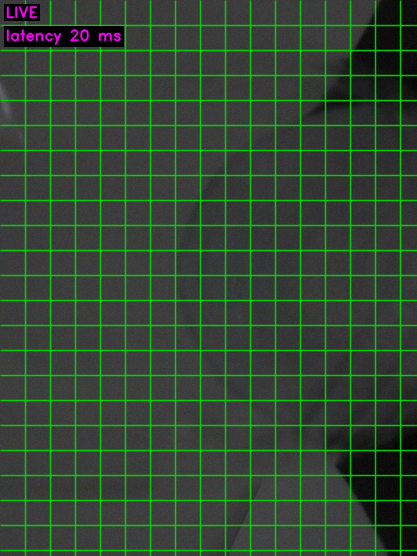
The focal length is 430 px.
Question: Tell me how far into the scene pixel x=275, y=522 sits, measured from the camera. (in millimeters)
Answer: 499

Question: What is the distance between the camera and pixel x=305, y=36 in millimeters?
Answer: 353

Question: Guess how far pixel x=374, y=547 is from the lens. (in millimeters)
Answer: 380

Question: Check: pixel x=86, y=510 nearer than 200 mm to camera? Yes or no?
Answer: No.

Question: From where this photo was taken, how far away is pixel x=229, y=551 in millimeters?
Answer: 548

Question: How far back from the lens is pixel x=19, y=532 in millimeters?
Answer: 428

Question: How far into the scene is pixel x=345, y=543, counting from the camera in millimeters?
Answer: 409

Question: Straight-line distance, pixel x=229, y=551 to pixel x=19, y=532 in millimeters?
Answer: 268

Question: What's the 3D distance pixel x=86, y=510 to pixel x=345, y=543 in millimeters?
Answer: 258

